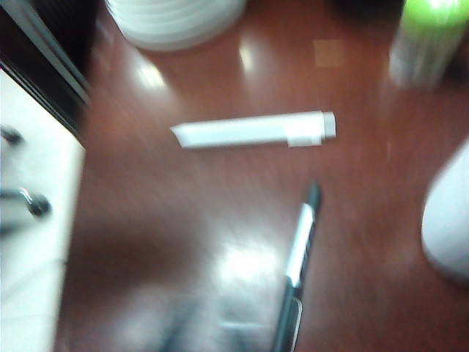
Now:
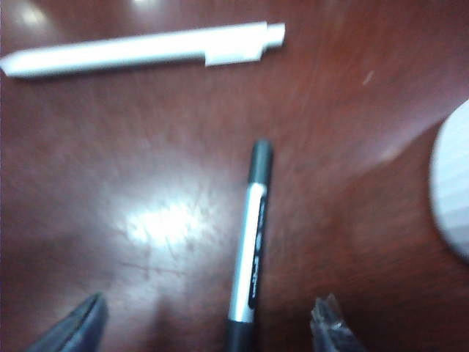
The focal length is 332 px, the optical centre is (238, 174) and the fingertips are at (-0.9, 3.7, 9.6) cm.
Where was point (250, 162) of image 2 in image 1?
[307, 192]
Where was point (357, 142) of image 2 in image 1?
[378, 193]
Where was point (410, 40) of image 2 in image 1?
[422, 128]
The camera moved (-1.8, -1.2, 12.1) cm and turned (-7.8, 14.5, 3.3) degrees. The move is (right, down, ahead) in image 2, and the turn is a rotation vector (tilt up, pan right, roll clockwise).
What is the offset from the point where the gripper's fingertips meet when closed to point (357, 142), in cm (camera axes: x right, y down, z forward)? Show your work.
Match in image 1: (378, 193)
Lens distortion: small
Corrected for the turn = (378, 193) rotated by (7.8, -14.5, -3.3) degrees = (287, 143)
Disparity in x = 287 - 357 = -70 px
Pixels from centre = 287 - 238 = 49 px
Depth = (focal length * move right - pixels from centre * move ahead) / disparity = (332 * (-1.8) - 49 * 12.1) / (-70) = (-597.6 - 592.9) / (-70) = -1190.5 / (-70) = 17.0 cm
Right of the camera = (x - centre x) * depth / focal length = (357 - 238) * 17.0 / 332 = 6.1 cm
Down from the camera = (y - centre y) * depth / focal length = (142 - 174) * 17.0 / 332 = -1.6 cm
From the fingertips = (right, down, depth) - fingertips = (6.1, -1.6, 17.0) - (-0.9, 3.7, 9.6) = (7.0, -5.3, 7.4) cm
Between the fingers? no
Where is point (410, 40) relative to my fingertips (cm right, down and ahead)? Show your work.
Match in image 1: (422, 128)
Lens distortion: small
Corrected for the turn = (422, 128) rotated by (7.8, -14.5, -3.3) degrees = (323, 80)
Disparity in x = 323 - 410 = -87 px
Pixels from centre = 323 - 238 = 85 px
Depth = (focal length * move right - pixels from centre * move ahead) / disparity = (332 * (-1.8) - 85 * 12.1) / (-87) = (-597.6 - 1028.5) / (-87) = -1626.1 / (-87) = 18.7 cm
Right of the camera = (x - centre x) * depth / focal length = (410 - 238) * 18.7 / 332 = 9.7 cm
Down from the camera = (y - centre y) * depth / focal length = (40 - 174) * 18.7 / 332 = -7.5 cm
From the fingertips = (right, down, depth) - fingertips = (9.7, -7.5, 18.7) - (-0.9, 3.7, 9.6) = (10.6, -11.2, 9.1) cm
Between the fingers? no
